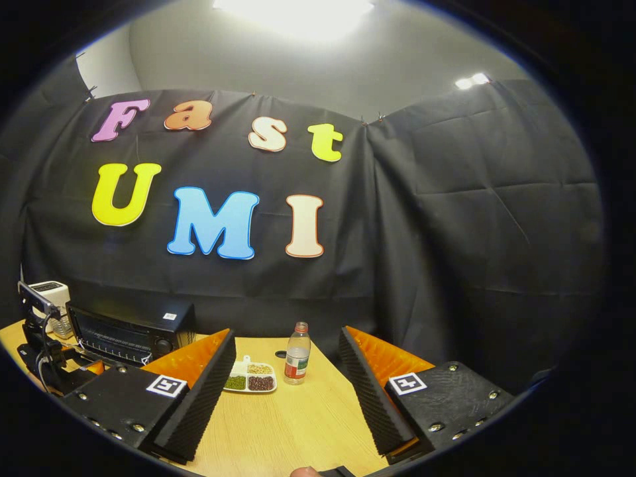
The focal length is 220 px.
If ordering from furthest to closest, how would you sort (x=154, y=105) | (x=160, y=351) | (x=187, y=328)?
(x=154, y=105) > (x=187, y=328) > (x=160, y=351)

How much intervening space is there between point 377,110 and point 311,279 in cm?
132.2

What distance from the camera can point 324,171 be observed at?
0.928m

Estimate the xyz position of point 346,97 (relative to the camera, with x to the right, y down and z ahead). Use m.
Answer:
(0.233, -1.060, 1.133)

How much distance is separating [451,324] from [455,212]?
17.54 inches

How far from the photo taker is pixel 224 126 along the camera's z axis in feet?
2.462

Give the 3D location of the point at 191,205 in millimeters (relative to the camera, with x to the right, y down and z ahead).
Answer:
(-452, -139, 669)

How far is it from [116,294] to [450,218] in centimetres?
113.8

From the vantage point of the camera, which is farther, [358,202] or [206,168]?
[358,202]

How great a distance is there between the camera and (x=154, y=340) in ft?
1.005

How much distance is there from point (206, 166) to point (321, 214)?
51.8 centimetres

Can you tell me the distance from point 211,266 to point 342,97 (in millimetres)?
1383

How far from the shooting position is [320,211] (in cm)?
88.3

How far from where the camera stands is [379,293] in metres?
0.883

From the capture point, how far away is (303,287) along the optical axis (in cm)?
81.3

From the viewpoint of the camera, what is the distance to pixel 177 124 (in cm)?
65.5

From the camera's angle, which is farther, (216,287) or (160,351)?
(216,287)

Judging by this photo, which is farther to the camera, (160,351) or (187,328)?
(187,328)

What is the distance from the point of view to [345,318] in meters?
0.869

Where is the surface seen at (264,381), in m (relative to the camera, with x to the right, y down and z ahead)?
(-0.119, 0.411, 0.412)

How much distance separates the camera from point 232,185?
2.435 ft

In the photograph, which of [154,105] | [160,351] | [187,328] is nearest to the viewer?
[160,351]

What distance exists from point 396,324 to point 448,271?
32.0 centimetres
